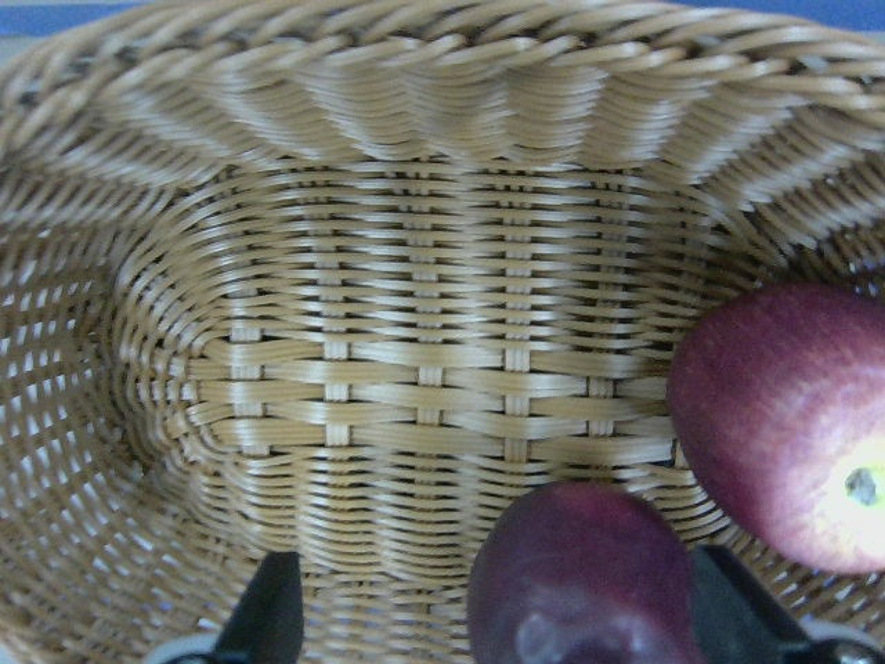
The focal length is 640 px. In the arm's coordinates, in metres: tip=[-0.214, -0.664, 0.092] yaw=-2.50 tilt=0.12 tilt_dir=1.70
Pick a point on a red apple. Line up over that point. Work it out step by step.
Red apple: pixel (788, 430)
Where the gripper would land: (490, 440)
Error right in the picture: about 0.075 m
Error up in the picture: about 0.029 m
Picture right, in the arm's axes = (cos(yaw), sin(yaw)) = (cos(-2.50), sin(-2.50)) = (-0.801, -0.598)
Picture up, in the arm's axes = (-sin(yaw), cos(yaw)) = (0.598, -0.801)
Move = error right * picture right + error up * picture up = 0.075 * (-0.801, -0.598) + 0.029 * (0.598, -0.801) = (-0.043, -0.068) m
New position = tip + move = (-0.214, -0.664) + (-0.043, -0.068) = (-0.257, -0.732) m
Distance to move = sqrt((-0.043)^2 + (-0.068)^2) = 0.080 m
Lined up to begin with (within 0.02 m)? 0.080 >= 0.02, so no
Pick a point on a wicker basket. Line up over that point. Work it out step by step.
Wicker basket: pixel (416, 347)
Where the gripper would land: (490, 440)
Error right in the picture: about -0.026 m
Error up in the picture: about 0.036 m
Picture right, in the arm's axes = (cos(yaw), sin(yaw)) = (cos(-2.50), sin(-2.50)) = (-0.801, -0.598)
Picture up, in the arm's axes = (-sin(yaw), cos(yaw)) = (0.598, -0.801)
Move = error right * picture right + error up * picture up = -0.026 * (-0.801, -0.598) + 0.036 * (0.598, -0.801) = (0.042, -0.013) m
New position = tip + move = (-0.214, -0.664) + (0.042, -0.013) = (-0.172, -0.677) m
Distance to move = sqrt(0.042^2 + (-0.013)^2) = 0.044 m
Lined up to begin with (within 0.02 m)? 0.044 >= 0.02, so no
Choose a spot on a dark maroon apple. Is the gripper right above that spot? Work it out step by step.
Dark maroon apple: pixel (581, 583)
Where the gripper would land: (490, 440)
Error right in the picture: about 0.026 m
Error up in the picture: about -0.022 m
Picture right, in the arm's axes = (cos(yaw), sin(yaw)) = (cos(-2.50), sin(-2.50)) = (-0.801, -0.598)
Picture up, in the arm's axes = (-sin(yaw), cos(yaw)) = (0.598, -0.801)
Move = error right * picture right + error up * picture up = 0.026 * (-0.801, -0.598) + (-0.022) * (0.598, -0.801) = (-0.034, 0.002) m
New position = tip + move = (-0.214, -0.664) + (-0.034, 0.002) = (-0.248, -0.662) m
Distance to move = sqrt((-0.034)^2 + 0.002^2) = 0.034 m
Lined up (within 0.02 m)? 0.034 >= 0.02, so no
